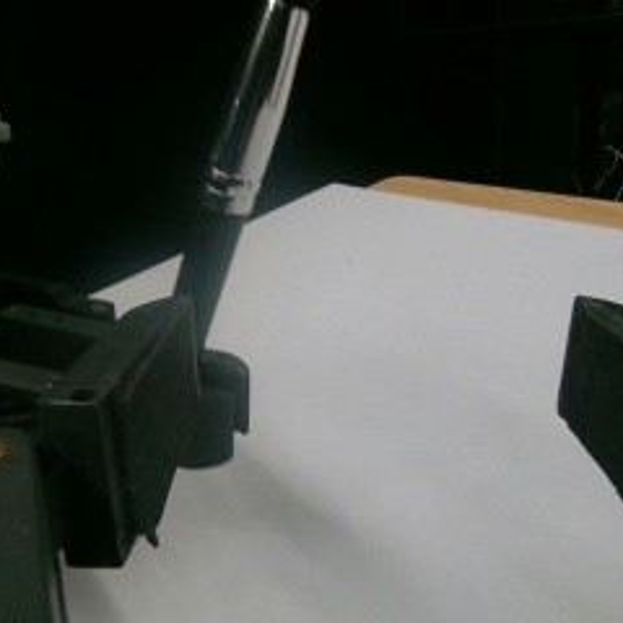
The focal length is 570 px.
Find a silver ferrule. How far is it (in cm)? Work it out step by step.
Location: (245, 136)
Opposite edges: (232, 101), (281, 117)
Size in the image = √((281 − 232)² + (117 − 101)²) = 52 px
Physical size ≈ 1.1 cm
Distance from the camera = focal length × physical size ÷ size in the image = 570 × 1.1 ÷ 52 = 12.1 cm
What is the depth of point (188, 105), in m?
1.197
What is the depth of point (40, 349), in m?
0.181
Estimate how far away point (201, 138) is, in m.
1.239
